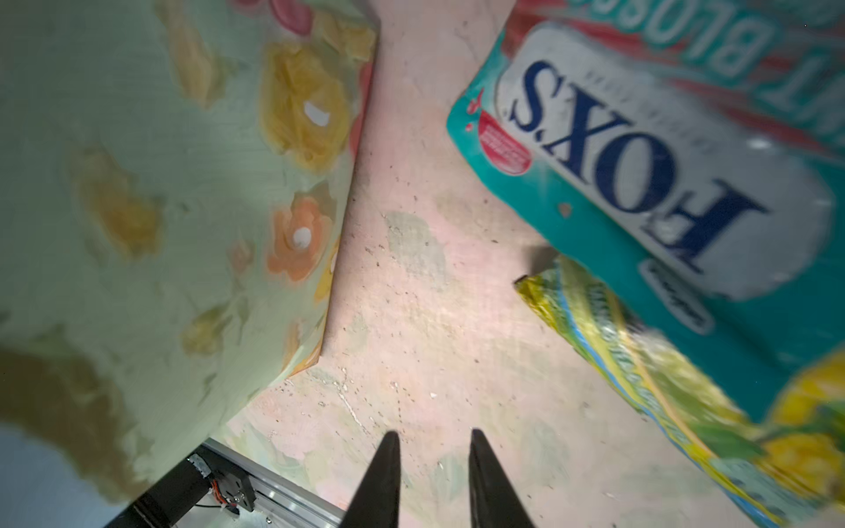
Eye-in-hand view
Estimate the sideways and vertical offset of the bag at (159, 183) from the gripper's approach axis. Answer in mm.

76 millimeters to the left / 72 millimeters up

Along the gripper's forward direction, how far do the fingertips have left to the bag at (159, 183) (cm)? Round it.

2 centimeters

